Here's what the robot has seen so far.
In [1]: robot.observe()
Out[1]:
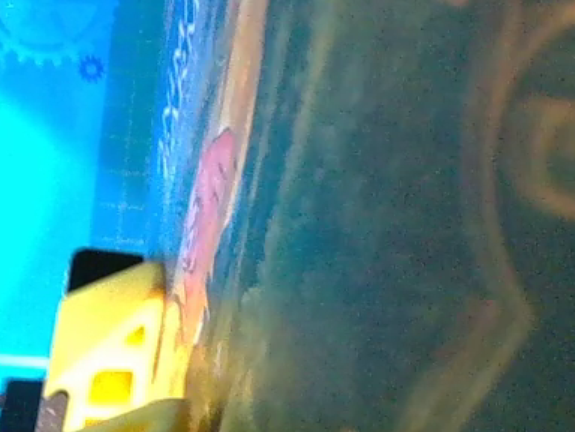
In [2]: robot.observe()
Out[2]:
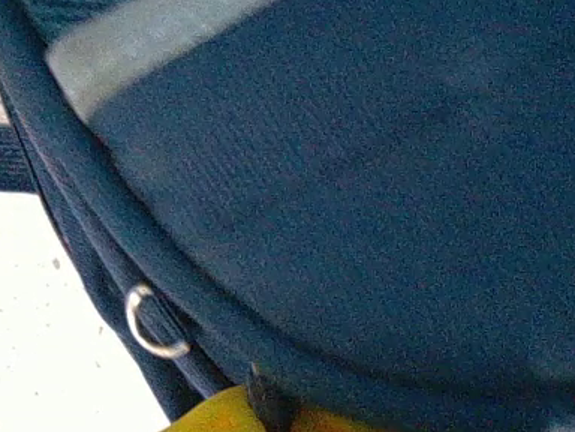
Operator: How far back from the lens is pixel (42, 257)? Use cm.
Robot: ~20.9cm.
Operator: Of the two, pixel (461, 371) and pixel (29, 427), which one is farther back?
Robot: Pixel (29, 427).
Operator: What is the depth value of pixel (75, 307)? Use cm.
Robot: ~20.5cm.
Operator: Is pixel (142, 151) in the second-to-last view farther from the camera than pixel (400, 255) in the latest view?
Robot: Yes.
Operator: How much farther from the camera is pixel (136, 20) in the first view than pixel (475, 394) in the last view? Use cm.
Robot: 56.7cm.
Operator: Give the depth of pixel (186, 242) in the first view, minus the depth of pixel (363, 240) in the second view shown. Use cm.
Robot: 4.2cm.
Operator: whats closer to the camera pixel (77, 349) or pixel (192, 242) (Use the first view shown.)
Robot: Pixel (192, 242).
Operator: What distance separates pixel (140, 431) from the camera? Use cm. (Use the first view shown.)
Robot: ~7.8cm.
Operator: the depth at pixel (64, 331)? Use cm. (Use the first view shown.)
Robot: ~14.6cm.
